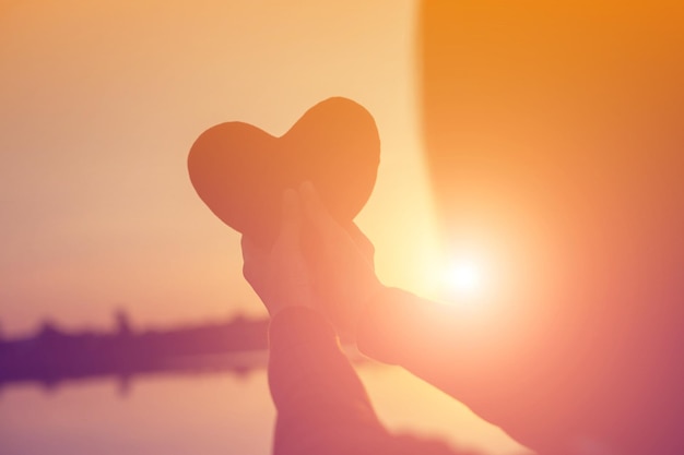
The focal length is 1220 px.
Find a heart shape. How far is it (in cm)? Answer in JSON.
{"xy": [286, 163], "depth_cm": 100.1}
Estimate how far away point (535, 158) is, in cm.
75.2
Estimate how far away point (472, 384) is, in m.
0.698
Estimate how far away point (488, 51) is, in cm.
86.1
